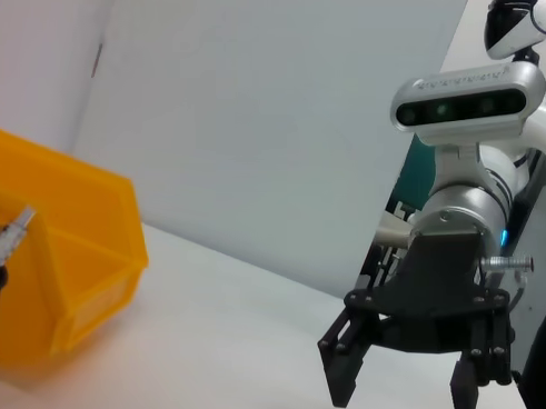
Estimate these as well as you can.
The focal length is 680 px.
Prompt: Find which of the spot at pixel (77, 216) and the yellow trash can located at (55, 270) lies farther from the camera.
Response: The spot at pixel (77, 216).

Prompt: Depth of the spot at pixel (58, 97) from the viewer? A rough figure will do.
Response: 782 millimeters.

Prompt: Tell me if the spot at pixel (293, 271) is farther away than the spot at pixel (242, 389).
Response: Yep.

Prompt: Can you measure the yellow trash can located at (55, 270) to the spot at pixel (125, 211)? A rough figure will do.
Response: 128 millimeters.

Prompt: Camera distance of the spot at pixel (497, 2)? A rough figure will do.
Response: 2037 millimeters.

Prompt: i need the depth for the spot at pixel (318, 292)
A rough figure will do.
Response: 824 millimeters.

